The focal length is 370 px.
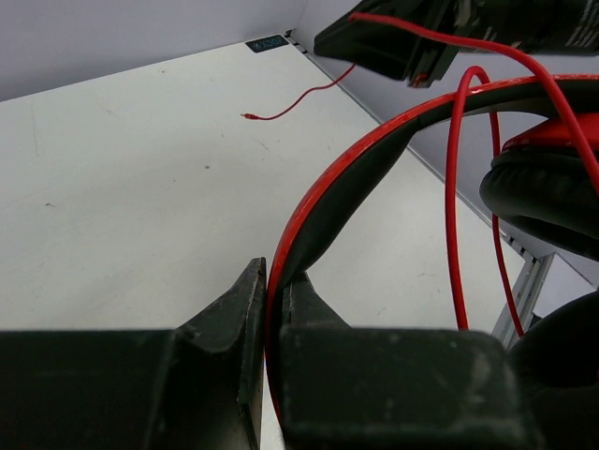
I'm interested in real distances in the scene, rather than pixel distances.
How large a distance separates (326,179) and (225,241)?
38.7 cm

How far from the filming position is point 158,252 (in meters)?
0.45

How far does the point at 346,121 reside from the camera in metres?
0.73

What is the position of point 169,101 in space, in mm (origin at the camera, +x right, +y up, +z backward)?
(-195, 202, -582)

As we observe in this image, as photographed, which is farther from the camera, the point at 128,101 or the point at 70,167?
the point at 128,101

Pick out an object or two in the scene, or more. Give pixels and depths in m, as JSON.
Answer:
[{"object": "red-and-black headband", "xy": [374, 159], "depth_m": 0.120}]

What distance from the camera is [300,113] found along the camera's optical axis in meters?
0.69

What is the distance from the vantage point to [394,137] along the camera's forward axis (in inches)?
4.72

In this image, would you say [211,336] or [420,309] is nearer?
[211,336]

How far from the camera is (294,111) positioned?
685 millimetres

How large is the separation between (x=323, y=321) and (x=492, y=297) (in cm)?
64.1

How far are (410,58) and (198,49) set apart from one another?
0.51 m

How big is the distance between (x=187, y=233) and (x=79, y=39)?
1.016 feet

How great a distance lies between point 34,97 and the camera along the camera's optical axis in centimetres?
49.3

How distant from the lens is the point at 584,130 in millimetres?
120

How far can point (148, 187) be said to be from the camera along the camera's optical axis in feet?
1.60

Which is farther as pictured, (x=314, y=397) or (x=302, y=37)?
(x=302, y=37)

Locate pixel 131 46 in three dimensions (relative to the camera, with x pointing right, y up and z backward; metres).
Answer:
(-0.250, 0.283, -0.566)
